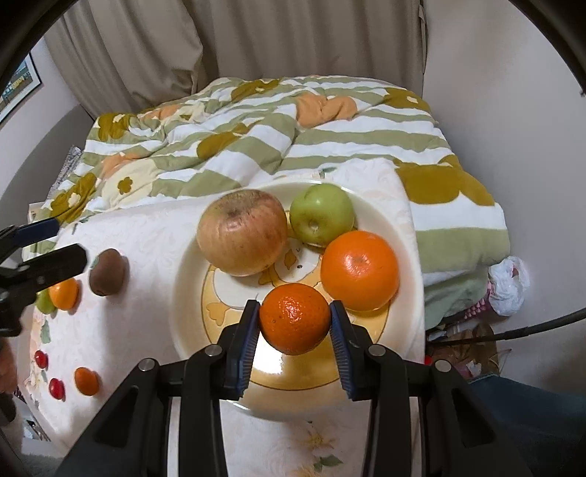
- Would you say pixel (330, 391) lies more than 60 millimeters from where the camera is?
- yes
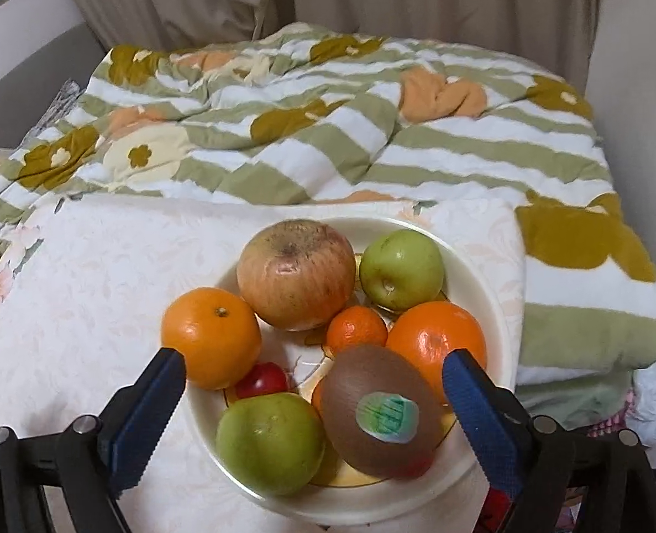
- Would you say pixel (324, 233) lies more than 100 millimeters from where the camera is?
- yes
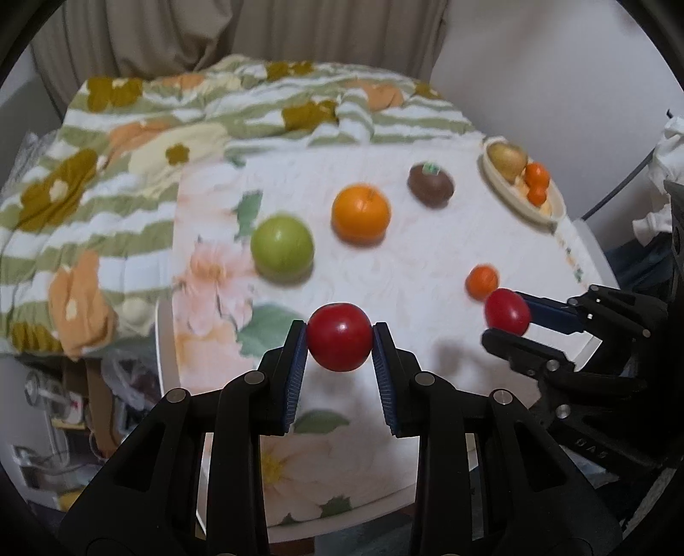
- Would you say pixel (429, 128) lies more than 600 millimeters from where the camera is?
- yes
